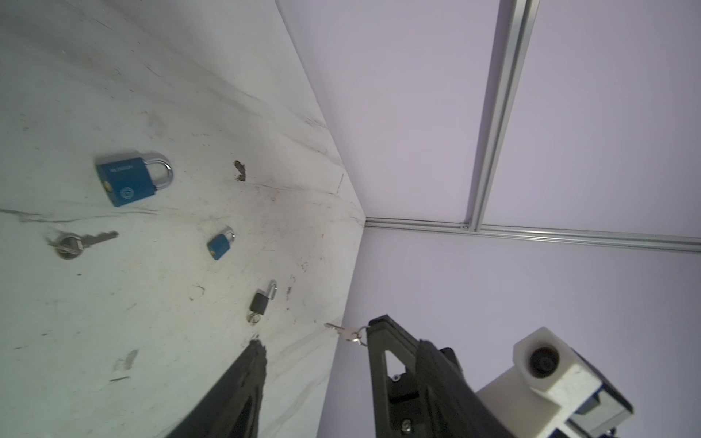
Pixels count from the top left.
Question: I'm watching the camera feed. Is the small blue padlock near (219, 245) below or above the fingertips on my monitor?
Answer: Above

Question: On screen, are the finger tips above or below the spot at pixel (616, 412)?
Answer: Above

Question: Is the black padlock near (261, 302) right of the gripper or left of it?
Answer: Left

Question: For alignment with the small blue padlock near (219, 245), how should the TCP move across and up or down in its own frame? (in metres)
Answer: Left by 0.167 m, down by 0.098 m

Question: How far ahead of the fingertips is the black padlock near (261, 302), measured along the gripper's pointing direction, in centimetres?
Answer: Approx. 25.6 cm

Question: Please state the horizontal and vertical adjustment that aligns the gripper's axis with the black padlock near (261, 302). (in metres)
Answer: Left by 0.137 m, down by 0.225 m

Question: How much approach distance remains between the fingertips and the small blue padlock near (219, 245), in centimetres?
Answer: Approx. 22.7 cm

